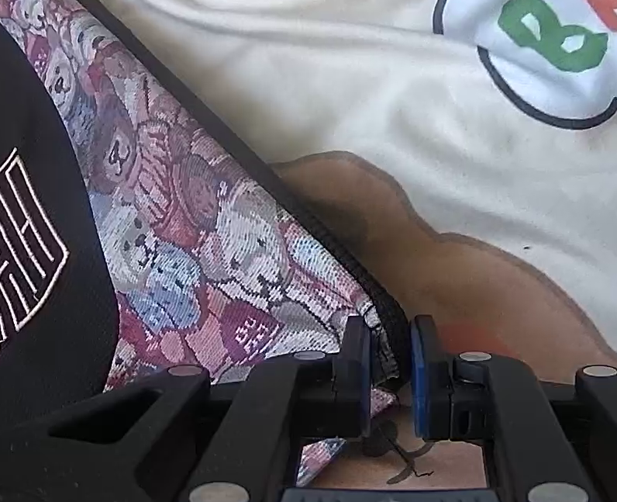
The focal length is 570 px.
Question: What's the z-distance of the surface at x=321, y=211 from the camera? Use millimeters. Reply in plain English.
Answer: It's about 214 millimeters away.

Question: Work out how far the cream bedsheet at x=321, y=18 is from the camera's viewpoint. Use millimeters. Reply in plain English.
Answer: Roughly 221 millimeters.

Question: Is the surface at x=243, y=107 set back farther from the camera than the surface at x=598, y=136?
Answer: yes

Question: Need depth of the surface at x=349, y=425 from the camera. Use millimeters. Reply in plain English.
Answer: The camera is 95 millimeters from the surface at x=349, y=425.

Question: Not the pixel distance, the real one: how far is the cream bedsheet at x=321, y=18 from the surface at x=321, y=211? Use millimeters. Reply in plain English.
Answer: Around 80 millimeters.

Question: How much distance separates the camera from the surface at x=437, y=271? Use millimeters. Reply in plain English.
Answer: About 198 millimeters.

